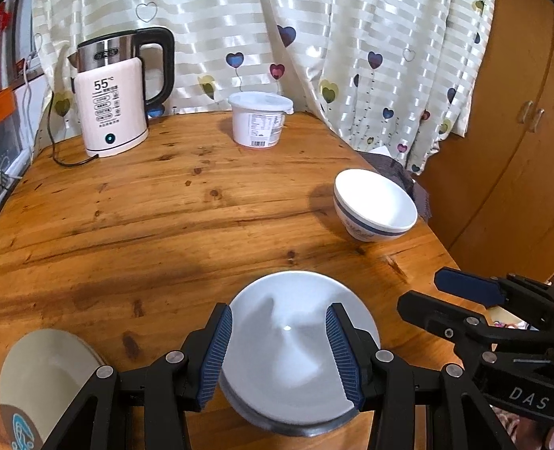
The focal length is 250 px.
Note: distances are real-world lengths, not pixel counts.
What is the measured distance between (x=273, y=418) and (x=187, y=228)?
0.227 metres

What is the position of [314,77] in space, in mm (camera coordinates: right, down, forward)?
(95, -376, 537)

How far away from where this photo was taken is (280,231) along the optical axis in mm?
299

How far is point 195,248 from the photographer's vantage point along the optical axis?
0.856ft

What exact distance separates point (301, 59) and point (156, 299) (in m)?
0.591

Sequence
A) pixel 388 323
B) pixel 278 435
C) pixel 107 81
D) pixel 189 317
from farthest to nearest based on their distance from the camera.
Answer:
pixel 107 81 → pixel 388 323 → pixel 189 317 → pixel 278 435

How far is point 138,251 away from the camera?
244 mm

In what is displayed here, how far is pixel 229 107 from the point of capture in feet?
1.976

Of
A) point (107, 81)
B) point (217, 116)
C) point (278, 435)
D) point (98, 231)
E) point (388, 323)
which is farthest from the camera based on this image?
point (217, 116)

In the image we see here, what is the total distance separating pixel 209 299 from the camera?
221 millimetres

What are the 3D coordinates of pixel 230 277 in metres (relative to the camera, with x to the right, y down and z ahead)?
(-0.047, 0.053, 0.243)

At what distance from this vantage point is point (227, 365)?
5.11 inches

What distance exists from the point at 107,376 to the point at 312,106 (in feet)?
2.256

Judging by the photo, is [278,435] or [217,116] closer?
[278,435]

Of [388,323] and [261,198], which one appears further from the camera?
[261,198]

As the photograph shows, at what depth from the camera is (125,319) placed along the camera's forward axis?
0.615 feet

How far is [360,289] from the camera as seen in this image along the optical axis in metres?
0.254

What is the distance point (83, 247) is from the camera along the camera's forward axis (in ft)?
0.761

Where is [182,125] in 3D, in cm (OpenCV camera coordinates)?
(-21.2, -22.9, 49.4)

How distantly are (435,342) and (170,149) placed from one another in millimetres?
508

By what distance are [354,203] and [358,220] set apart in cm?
6.2

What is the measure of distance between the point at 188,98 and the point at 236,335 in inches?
22.79

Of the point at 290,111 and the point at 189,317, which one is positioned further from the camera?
the point at 290,111
